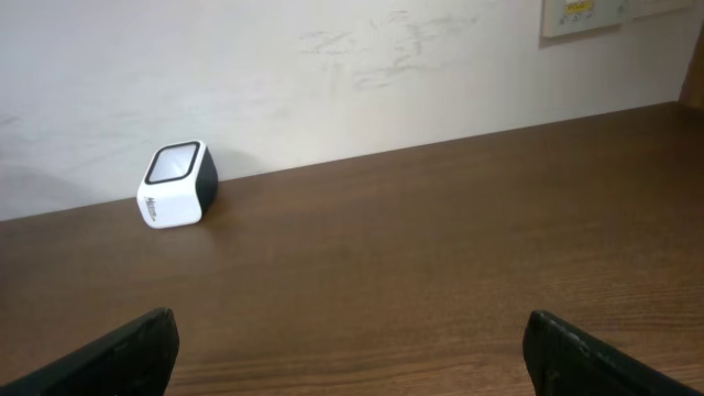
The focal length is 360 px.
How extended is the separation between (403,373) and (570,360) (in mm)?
211

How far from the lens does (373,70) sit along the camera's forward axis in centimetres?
56.0

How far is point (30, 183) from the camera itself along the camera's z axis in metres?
0.638

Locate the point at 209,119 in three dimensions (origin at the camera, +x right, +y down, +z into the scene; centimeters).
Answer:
(-23.1, -12.9, 59.2)

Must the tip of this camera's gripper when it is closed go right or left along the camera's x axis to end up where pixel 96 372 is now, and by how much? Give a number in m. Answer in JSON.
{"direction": "left", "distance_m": 0.047}

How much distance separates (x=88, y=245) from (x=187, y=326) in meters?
0.299

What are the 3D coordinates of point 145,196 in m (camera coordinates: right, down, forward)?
(-0.291, 0.000, 0.510)

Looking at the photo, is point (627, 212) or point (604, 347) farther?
point (627, 212)

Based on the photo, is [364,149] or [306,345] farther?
[364,149]

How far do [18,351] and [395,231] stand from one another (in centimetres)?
40.9

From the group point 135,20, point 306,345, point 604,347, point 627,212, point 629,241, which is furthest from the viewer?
point 135,20

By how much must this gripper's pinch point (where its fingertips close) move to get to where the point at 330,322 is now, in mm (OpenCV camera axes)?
(-16, 78, 223)

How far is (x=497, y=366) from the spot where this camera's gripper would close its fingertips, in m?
0.211

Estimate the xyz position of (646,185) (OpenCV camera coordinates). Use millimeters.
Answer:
(344, -13, 409)

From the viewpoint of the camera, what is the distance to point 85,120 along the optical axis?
0.586 metres

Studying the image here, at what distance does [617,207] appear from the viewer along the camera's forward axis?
38.4cm

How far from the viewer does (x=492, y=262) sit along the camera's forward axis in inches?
13.65

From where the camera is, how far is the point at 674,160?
444 millimetres

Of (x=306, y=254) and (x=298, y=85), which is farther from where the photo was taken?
(x=298, y=85)

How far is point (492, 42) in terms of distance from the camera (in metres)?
0.542

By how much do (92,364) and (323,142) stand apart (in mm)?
566

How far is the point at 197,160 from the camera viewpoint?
0.547 meters

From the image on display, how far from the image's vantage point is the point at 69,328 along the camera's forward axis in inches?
14.70

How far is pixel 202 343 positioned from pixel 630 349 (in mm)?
340

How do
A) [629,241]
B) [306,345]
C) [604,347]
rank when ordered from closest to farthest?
[604,347] → [306,345] → [629,241]

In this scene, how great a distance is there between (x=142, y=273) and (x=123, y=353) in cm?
42.5

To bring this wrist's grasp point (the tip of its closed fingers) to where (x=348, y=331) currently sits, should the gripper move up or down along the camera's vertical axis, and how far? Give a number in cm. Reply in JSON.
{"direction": "down", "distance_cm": 8.1}
